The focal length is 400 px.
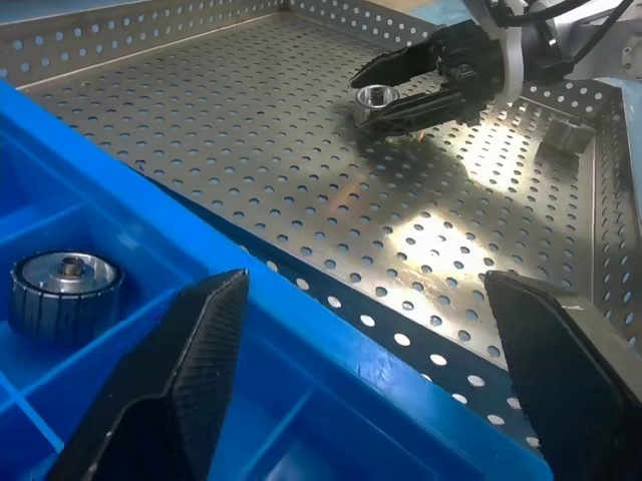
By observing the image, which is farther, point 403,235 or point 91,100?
point 91,100

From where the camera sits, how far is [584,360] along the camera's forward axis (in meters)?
0.065

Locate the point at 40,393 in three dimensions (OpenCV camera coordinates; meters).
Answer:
(-0.076, 0.041, 0.104)

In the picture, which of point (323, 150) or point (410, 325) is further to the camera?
point (323, 150)

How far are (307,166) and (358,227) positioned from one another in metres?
0.064

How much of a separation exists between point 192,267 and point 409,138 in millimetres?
242

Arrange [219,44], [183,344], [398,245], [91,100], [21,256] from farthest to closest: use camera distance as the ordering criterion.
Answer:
1. [219,44]
2. [91,100]
3. [398,245]
4. [21,256]
5. [183,344]

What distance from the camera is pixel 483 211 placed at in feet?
0.876

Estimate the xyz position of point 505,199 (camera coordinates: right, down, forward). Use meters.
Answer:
(0.136, -0.032, 0.281)

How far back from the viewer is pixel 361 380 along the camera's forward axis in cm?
10.1

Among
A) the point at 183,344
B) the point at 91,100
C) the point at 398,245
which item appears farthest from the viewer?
the point at 91,100

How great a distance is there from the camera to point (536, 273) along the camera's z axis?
234 mm

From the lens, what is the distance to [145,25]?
1.122 ft

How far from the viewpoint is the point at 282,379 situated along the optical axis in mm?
120

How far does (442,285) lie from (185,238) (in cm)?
14.4

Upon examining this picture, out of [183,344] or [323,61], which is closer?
[183,344]

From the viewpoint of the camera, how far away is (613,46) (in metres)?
0.254

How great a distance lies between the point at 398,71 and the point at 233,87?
14.4cm

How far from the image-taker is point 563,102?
0.423m

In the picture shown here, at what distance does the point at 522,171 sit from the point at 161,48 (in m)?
0.341

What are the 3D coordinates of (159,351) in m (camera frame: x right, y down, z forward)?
(-0.027, 0.018, 0.065)

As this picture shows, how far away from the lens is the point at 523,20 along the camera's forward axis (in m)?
0.242

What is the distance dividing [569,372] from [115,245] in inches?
5.77
